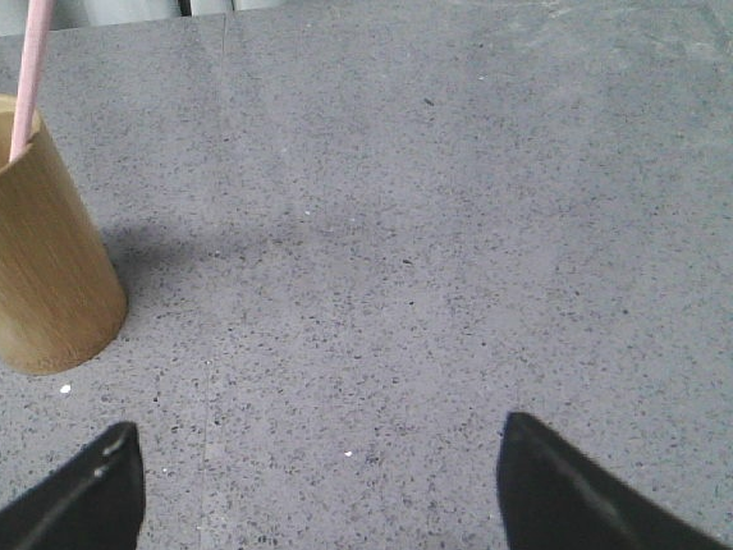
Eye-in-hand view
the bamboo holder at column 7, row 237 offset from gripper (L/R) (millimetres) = 142 to the left
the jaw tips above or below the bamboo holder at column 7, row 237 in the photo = below
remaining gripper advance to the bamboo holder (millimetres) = 172
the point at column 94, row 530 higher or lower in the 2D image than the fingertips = lower
